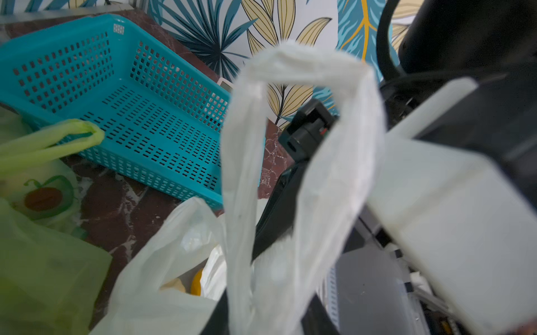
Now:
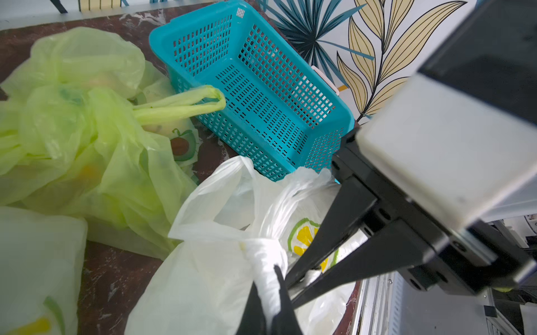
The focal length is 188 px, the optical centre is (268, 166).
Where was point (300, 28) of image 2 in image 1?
[203, 41]
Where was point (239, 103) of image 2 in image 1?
[140, 128]
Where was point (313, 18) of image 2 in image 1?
[213, 30]
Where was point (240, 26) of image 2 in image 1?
[123, 44]
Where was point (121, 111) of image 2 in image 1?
out of view
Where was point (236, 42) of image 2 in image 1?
[122, 60]
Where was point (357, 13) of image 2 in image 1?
[252, 27]
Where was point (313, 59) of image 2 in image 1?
[223, 70]
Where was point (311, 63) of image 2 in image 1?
[222, 74]
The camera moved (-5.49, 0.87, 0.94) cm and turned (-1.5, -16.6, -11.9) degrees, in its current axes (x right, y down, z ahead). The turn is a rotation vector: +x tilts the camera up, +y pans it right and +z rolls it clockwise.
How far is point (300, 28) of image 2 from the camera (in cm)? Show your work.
Same point in image 1: (203, 41)
Lens distortion: small, but non-square pixels can throw off triangulation
Depth by eye: about 64.6 cm
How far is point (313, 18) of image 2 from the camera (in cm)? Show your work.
Same point in image 1: (213, 30)
Lens distortion: small, but non-square pixels can throw off triangulation
Depth by eye: about 60.8 cm
